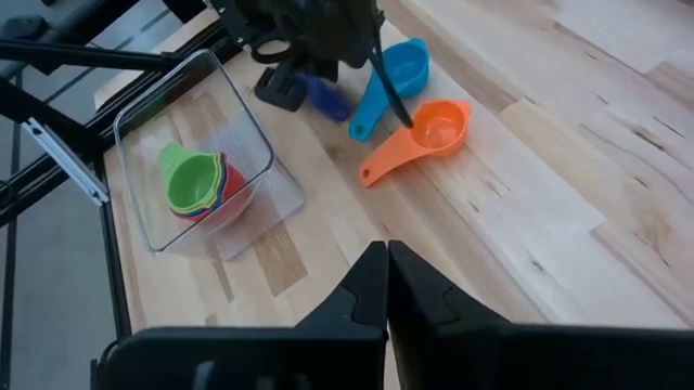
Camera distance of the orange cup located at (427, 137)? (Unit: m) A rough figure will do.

Its depth is about 0.38 meters.

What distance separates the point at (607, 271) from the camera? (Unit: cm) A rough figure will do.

Its depth is about 29 centimeters.

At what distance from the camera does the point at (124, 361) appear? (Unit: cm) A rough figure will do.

3 centimeters or so.

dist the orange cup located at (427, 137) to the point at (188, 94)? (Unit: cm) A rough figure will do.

Roughly 42 centimeters in a straight line.

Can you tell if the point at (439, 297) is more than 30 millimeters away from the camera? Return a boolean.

true

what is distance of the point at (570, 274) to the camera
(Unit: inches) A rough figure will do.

It's roughly 12 inches from the lens.

